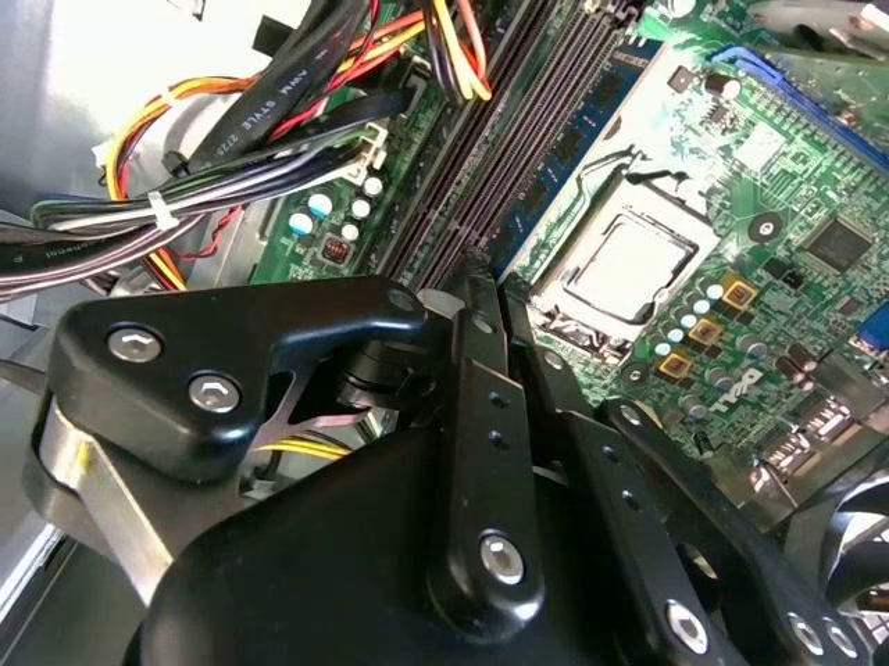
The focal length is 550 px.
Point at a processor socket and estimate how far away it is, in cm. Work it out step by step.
Pixel: (636, 243)
Edges: (584, 327), (670, 196)
Size in pixels = √((670 − 584)² + (327 − 196)²) = 157 px
True size ≈ 5.5 cm
Depth = focal length × true size / size in pixels = 550 × 5.5 / 157 = 19.3 cm
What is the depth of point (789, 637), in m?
0.075
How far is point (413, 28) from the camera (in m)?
0.124
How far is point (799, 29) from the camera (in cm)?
13.1
